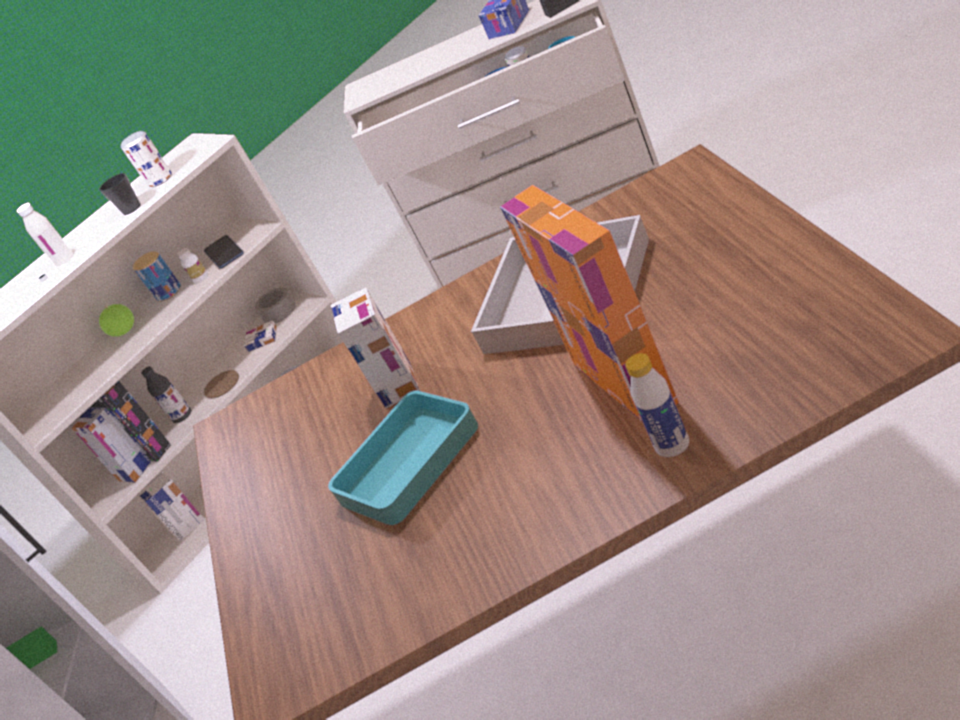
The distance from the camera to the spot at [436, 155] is 2.5 m.
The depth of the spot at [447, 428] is 1.6 m.
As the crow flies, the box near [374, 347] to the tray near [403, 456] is 0.2 m.
